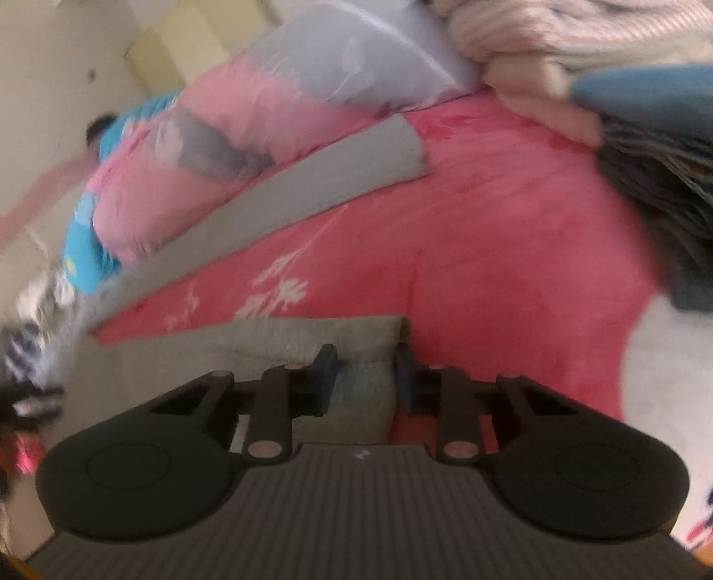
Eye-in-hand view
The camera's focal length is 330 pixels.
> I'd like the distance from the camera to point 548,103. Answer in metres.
0.225 m.
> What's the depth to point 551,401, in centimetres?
7.2 cm.
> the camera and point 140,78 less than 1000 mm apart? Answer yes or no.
No.
